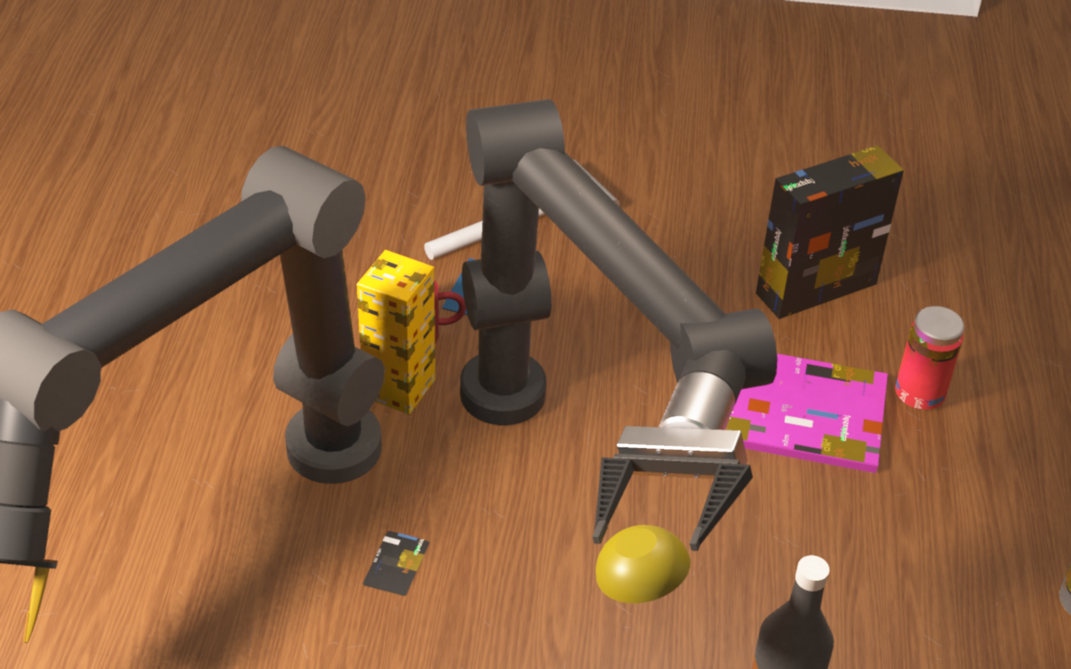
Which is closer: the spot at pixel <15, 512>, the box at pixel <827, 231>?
spot at pixel <15, 512>

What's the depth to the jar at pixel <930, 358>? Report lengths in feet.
7

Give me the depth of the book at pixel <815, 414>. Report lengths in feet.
7

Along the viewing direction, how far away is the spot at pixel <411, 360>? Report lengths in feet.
7

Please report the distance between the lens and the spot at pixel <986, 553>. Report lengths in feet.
7

